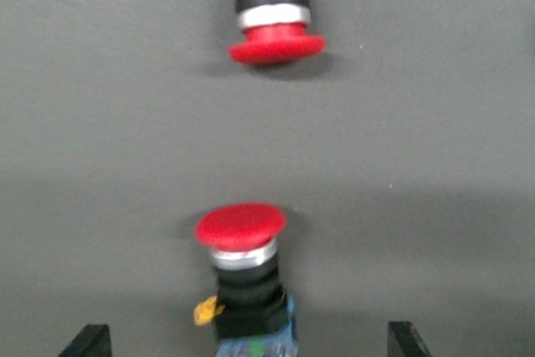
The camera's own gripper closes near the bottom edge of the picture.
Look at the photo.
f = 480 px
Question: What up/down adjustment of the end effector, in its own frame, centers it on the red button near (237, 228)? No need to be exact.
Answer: 37mm up

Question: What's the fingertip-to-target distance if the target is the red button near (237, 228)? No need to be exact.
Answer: 55mm

